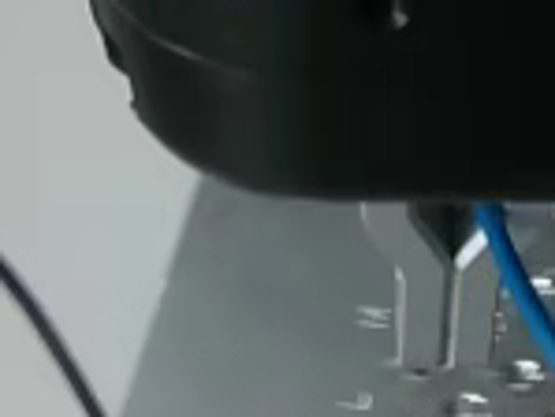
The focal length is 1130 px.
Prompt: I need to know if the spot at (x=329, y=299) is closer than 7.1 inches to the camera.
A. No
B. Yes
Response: A. No

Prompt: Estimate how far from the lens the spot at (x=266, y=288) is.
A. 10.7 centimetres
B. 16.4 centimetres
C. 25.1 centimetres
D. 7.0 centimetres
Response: C. 25.1 centimetres

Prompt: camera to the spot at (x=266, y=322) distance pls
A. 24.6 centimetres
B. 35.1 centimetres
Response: A. 24.6 centimetres

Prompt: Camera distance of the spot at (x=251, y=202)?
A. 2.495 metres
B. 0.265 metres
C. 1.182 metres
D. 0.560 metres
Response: B. 0.265 metres

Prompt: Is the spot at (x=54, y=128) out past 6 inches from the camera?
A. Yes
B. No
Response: A. Yes

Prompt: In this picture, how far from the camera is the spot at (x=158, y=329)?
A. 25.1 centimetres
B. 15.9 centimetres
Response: A. 25.1 centimetres

